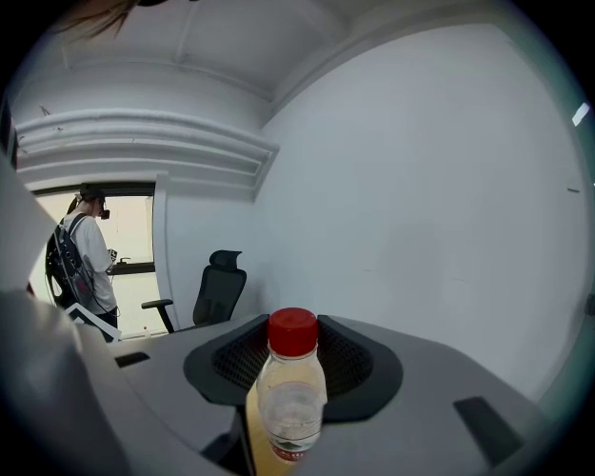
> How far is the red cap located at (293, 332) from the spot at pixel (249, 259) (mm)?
1645 millimetres
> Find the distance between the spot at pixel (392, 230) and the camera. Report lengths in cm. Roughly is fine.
60 centimetres
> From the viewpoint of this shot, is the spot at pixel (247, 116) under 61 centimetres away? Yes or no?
no
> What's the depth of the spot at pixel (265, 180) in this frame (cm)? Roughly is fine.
143 centimetres
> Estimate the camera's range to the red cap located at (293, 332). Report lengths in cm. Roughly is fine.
8 centimetres
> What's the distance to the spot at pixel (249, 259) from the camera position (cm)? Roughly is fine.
162 centimetres
